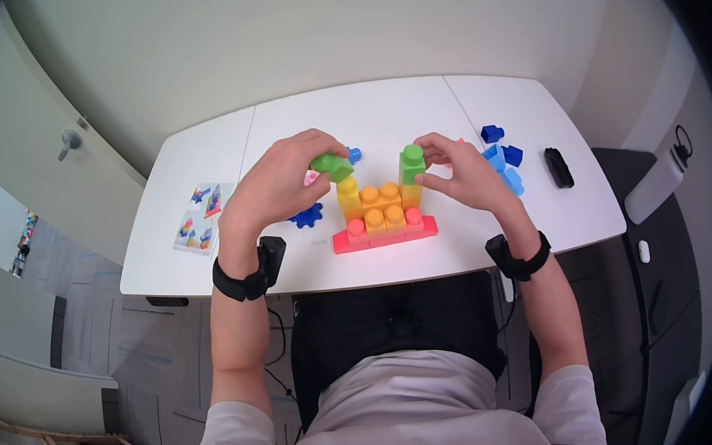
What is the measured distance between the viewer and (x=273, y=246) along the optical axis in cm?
33.0

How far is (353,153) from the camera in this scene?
1.824 ft

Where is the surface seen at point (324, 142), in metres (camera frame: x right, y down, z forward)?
(-0.035, -0.092, 0.291)

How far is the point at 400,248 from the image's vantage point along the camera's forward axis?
47.6 centimetres

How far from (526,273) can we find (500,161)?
0.296 m

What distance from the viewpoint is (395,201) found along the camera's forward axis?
0.426 m

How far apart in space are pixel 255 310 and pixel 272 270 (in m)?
0.064

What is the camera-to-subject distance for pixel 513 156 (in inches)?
20.74

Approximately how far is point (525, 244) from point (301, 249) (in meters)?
0.389

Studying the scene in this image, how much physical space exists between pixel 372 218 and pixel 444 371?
27.7cm

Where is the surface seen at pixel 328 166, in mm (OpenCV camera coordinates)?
(-33, -70, 321)

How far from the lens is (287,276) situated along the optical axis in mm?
482

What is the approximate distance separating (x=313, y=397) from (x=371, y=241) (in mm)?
355

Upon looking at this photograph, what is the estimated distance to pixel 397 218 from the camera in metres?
0.412

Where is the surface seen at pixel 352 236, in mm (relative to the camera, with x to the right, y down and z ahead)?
(-5, 23, 442)

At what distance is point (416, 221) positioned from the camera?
17.06 inches

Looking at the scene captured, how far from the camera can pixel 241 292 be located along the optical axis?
0.275 meters

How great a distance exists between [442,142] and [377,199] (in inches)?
5.60
